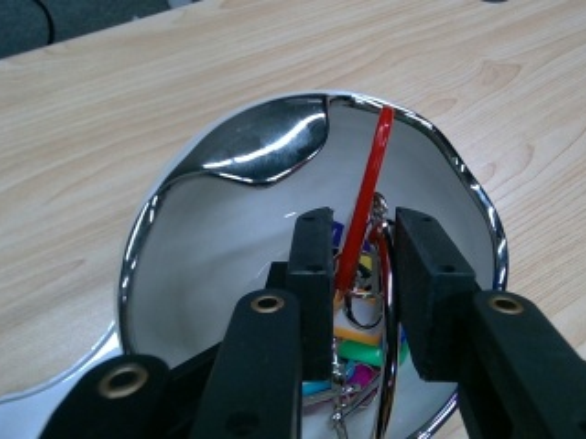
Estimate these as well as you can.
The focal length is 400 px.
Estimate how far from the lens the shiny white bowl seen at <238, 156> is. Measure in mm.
The camera is 116 mm from the shiny white bowl seen at <238, 156>.
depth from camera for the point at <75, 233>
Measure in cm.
I'd say 23.6 cm.
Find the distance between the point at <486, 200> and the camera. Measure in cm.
Depth: 13.8 cm.
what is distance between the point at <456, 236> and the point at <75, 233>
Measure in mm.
They're about 205 mm apart.
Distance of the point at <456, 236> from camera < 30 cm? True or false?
true
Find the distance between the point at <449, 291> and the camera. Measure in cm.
I'd say 7.4 cm.
